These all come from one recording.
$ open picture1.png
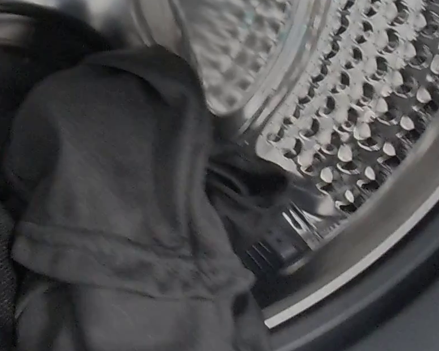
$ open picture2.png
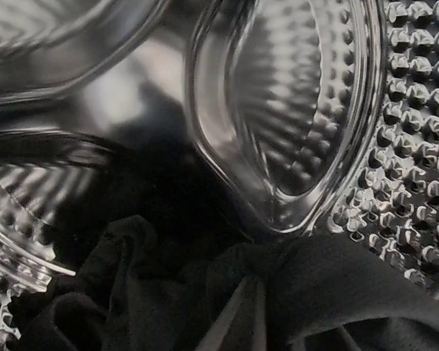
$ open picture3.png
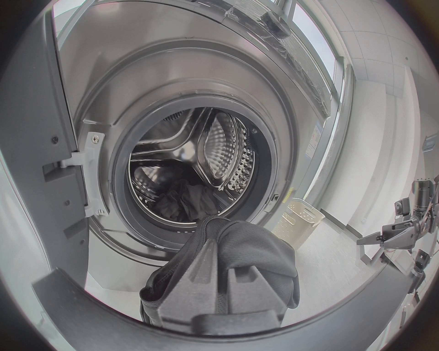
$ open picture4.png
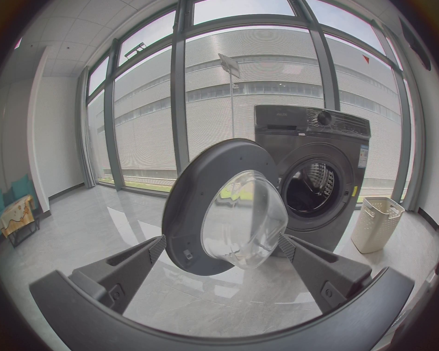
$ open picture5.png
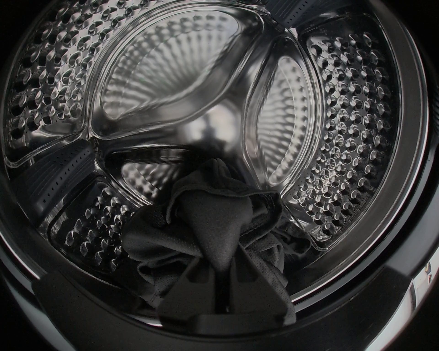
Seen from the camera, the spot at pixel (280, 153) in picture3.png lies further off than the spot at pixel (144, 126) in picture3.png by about 4.7 in.
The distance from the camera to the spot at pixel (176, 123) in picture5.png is 6.1 in.
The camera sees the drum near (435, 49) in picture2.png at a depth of 6.7 in.
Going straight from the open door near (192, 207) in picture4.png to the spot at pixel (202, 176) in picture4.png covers 2.6 in.
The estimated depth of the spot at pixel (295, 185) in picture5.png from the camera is 10.8 in.
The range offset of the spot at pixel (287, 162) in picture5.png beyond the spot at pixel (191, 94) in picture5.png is 5.0 in.
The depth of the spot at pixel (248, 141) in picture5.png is 7.4 in.
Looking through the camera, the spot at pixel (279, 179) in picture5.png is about 11.2 in away.
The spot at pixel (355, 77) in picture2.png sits 10.4 in from the camera.
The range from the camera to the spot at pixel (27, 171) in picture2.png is 8.9 in.
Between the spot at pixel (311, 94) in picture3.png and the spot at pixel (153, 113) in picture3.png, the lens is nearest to the spot at pixel (153, 113) in picture3.png.
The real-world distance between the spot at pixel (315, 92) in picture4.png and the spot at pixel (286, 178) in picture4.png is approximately 40.7 in.
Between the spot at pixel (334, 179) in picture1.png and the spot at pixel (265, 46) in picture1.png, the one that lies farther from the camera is the spot at pixel (265, 46) in picture1.png.
